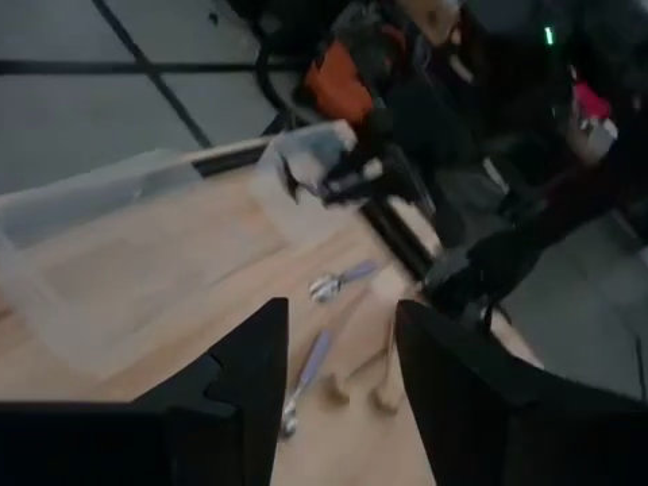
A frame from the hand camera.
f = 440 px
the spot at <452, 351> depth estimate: 7.7cm
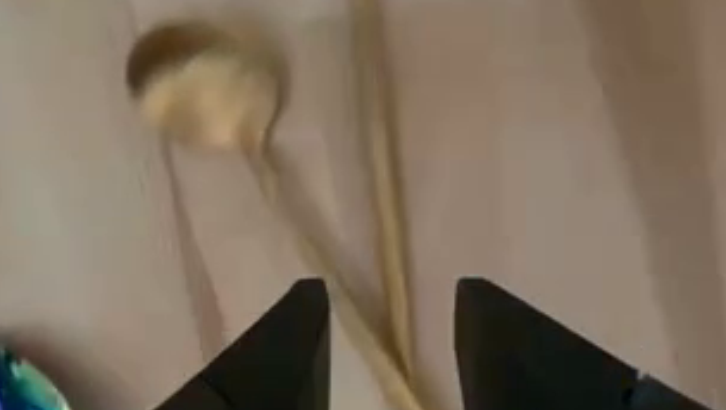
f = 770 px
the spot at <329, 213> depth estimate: 21.0cm
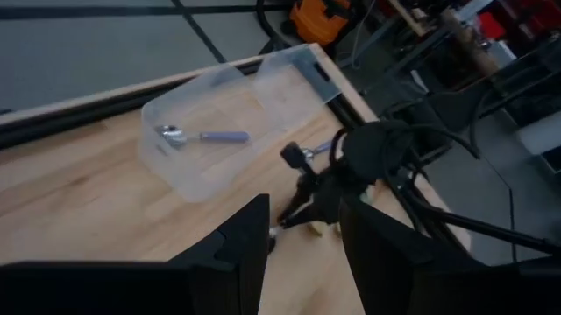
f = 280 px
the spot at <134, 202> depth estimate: 35.2cm
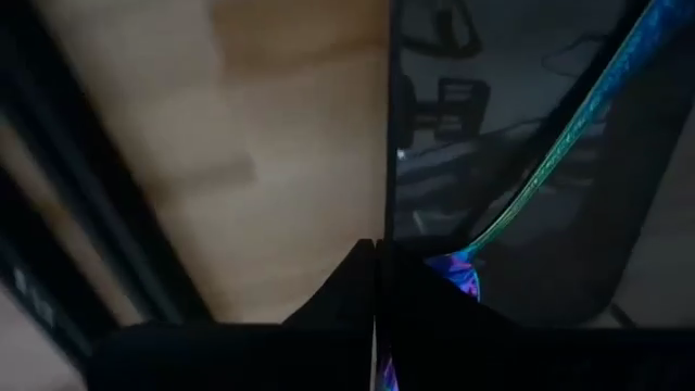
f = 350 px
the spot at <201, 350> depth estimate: 3.4cm
